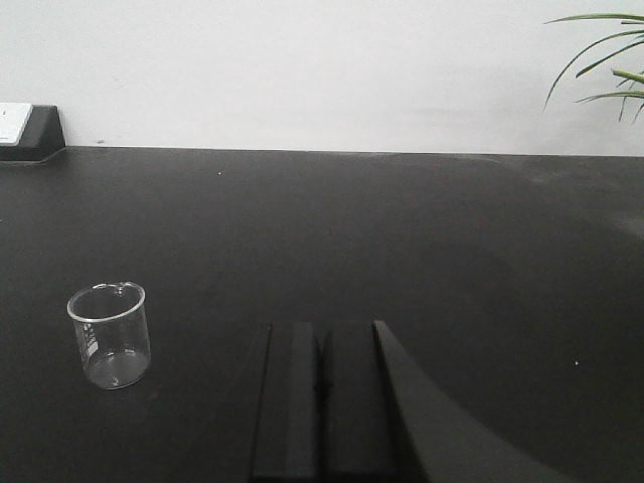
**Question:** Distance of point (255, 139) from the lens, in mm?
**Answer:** 864mm

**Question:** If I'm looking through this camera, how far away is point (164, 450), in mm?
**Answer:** 298mm

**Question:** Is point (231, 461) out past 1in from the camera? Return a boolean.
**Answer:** True

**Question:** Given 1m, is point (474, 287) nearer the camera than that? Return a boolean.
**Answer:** True

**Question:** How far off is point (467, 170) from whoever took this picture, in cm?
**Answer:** 81.2cm

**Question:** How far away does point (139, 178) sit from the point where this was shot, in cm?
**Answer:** 72.2cm

